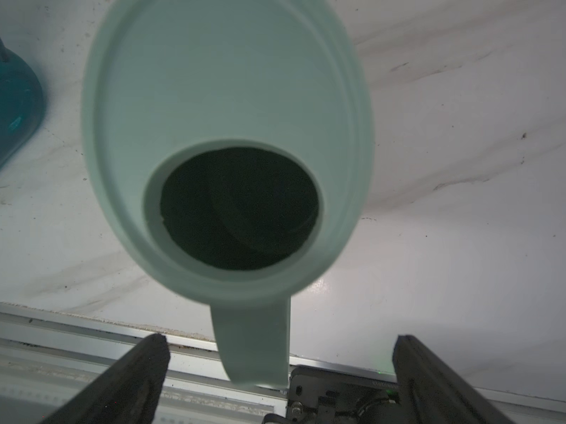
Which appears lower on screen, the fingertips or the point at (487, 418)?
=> The point at (487, 418).
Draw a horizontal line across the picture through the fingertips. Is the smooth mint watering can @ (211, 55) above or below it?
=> Above.
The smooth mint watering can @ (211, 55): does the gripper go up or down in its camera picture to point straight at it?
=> Up.
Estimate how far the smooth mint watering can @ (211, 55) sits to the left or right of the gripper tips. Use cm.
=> 1.7 cm left.
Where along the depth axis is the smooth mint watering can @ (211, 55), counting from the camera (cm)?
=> 5.3 cm.
